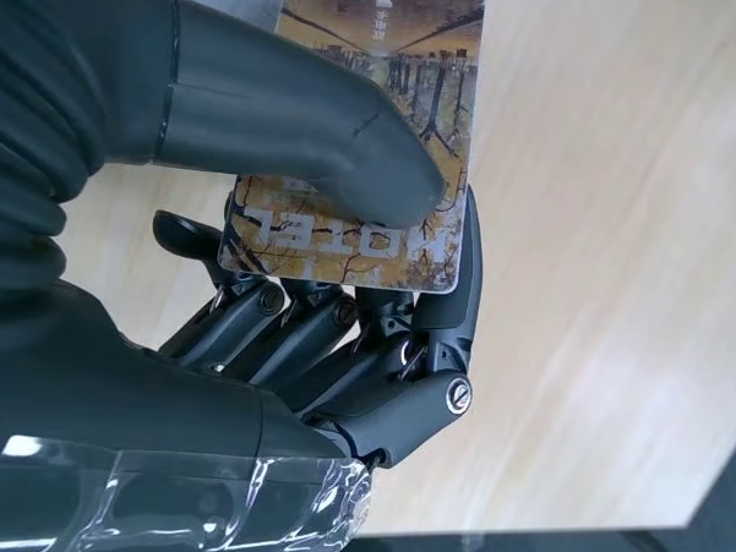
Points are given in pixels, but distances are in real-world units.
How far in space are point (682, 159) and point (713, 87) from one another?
41 millimetres

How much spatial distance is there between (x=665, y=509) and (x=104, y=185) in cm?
46.8

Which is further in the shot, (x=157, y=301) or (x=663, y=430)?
(x=663, y=430)

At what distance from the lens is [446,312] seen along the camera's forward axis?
0.128 m

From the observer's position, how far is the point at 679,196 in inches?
11.43

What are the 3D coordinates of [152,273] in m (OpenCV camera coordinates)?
(-0.082, -0.001, 0.212)

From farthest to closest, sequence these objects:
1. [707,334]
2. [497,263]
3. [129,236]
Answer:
[707,334] > [497,263] > [129,236]

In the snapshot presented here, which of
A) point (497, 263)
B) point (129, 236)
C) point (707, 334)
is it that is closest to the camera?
point (129, 236)

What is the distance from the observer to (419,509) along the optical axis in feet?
1.014

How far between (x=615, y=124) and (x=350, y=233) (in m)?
0.199

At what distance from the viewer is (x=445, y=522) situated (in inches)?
12.67

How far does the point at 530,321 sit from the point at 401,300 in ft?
0.573

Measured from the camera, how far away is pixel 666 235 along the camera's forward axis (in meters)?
0.298

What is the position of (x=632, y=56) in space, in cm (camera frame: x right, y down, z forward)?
(13.1, -10.9, 24.6)

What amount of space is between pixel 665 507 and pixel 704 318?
181 mm

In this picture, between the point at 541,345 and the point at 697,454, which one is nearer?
the point at 541,345

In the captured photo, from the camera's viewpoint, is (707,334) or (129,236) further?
(707,334)

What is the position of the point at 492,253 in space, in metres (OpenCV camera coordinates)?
(0.063, -0.011, 0.261)

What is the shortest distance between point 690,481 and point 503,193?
0.337 metres

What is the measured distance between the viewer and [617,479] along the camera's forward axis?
1.224 ft

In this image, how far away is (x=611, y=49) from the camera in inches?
9.48

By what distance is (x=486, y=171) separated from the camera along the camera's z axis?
24.2 centimetres

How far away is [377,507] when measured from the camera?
0.296 meters
